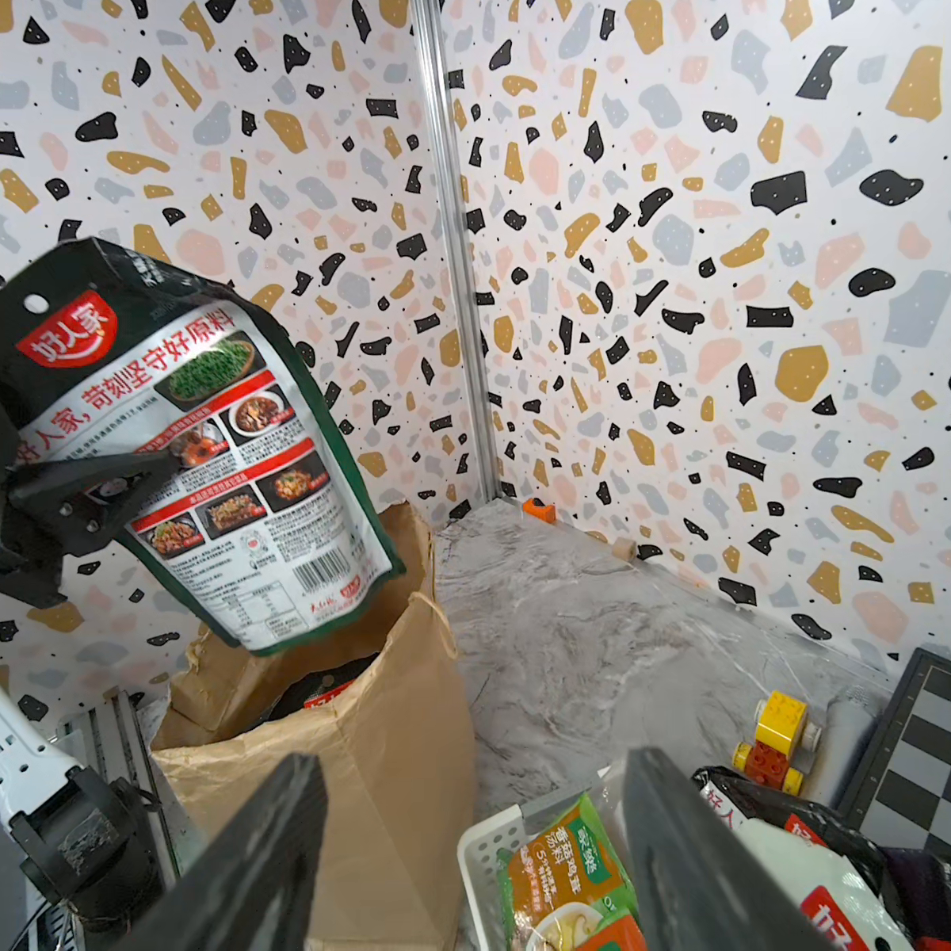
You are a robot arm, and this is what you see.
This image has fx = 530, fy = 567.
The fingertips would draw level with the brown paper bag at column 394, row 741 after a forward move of 207 millimetres.
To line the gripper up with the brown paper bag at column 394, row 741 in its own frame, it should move 63 millimetres left and 254 millimetres down.
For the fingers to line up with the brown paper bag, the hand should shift 63 millimetres left.
